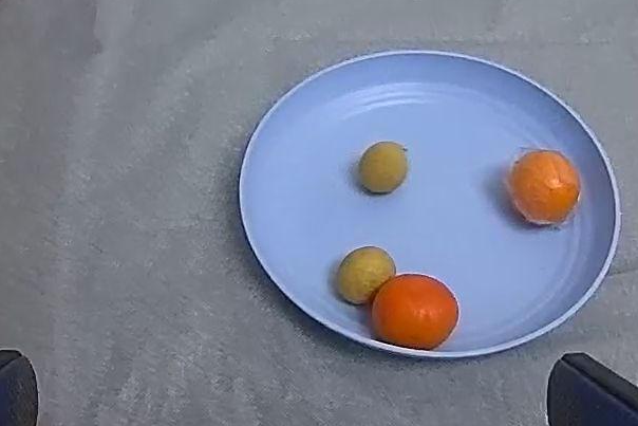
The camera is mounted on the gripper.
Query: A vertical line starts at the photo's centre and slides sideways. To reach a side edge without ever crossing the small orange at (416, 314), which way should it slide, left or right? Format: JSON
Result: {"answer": "left"}
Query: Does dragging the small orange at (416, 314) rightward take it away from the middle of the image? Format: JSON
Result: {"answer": "yes"}
